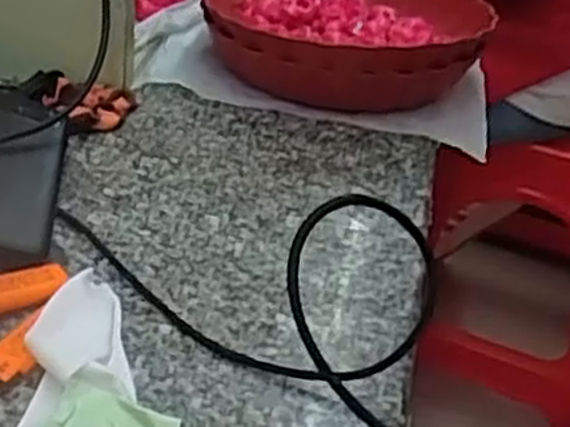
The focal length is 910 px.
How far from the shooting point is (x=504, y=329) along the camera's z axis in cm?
177.8

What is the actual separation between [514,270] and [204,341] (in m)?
1.358

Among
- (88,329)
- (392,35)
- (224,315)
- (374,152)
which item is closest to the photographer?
(88,329)

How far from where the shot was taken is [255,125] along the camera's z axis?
2.448 feet

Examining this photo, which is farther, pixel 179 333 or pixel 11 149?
pixel 11 149

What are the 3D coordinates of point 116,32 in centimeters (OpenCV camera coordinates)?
(-13.3, -14.4, 71.2)

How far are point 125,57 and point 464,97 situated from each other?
292 millimetres

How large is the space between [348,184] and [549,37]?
591 mm

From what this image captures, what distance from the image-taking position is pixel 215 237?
0.619 metres

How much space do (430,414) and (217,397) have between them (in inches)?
38.76

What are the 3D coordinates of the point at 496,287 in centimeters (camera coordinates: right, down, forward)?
(38.6, 13.6, 178.5)

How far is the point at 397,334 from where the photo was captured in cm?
56.7

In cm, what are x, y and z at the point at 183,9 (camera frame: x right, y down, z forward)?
(-9.6, -19.2, 85.1)

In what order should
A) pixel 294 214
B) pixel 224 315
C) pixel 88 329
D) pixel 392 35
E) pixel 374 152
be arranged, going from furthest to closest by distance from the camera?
pixel 392 35 → pixel 374 152 → pixel 294 214 → pixel 224 315 → pixel 88 329

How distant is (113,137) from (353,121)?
0.198 m

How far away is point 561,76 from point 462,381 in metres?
0.489

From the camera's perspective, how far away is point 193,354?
0.529 m

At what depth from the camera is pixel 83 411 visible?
1.537 ft

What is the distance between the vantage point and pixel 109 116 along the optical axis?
714mm

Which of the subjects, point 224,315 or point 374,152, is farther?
point 374,152

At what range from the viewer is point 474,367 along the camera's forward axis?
1432mm

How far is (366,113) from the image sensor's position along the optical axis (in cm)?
77.0
